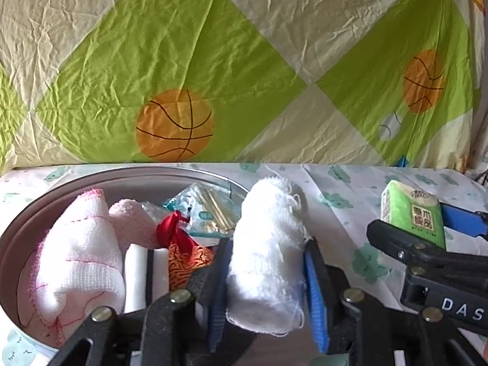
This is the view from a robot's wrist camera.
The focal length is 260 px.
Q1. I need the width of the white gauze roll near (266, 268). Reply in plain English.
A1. 2.8 cm, roughly.

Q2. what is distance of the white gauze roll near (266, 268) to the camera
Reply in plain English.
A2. Looks like 9.3 cm.

